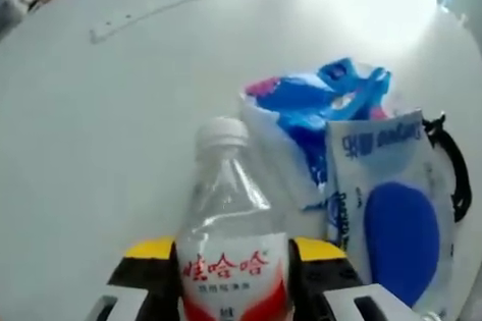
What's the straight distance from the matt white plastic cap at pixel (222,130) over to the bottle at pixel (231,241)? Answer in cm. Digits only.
5.9
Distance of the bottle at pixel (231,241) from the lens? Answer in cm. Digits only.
8.4
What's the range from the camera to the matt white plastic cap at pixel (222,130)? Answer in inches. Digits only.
4.6
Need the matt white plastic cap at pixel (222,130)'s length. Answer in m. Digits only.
0.028
